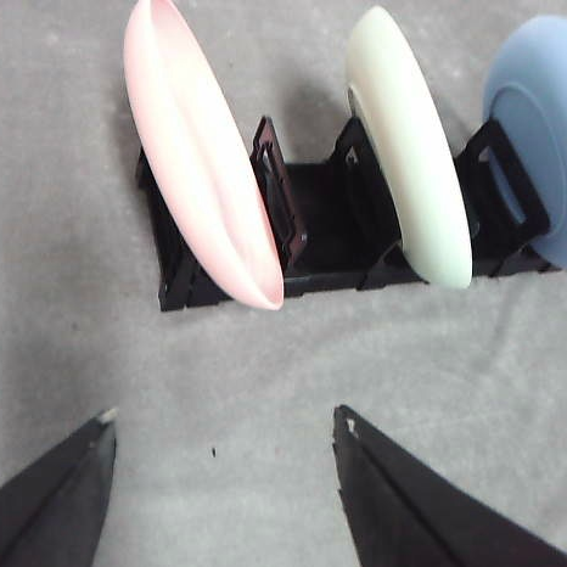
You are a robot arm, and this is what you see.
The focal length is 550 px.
Up or down in the image to point at the pink plate seen at (198, 116)?
up
How far must I push the gripper forward so the fingertips line up with the blue plate seen at (545, 94)?
approximately 0.316 meters
Is the pink plate seen at (198, 116) found on the right side of the jaws from the camera's view? True or false?
false
Where does the black rack seen at (331, 209) sit laterally compared with the fingertips?
0.087 meters right
How far is the pink plate seen at (198, 116) beyond where the jaws currently end, along the gripper axis?
approximately 0.268 meters
Give me the in-plane correction for aiming the gripper at the blue plate seen at (545, 94).
0.227 meters right, 0.065 meters up
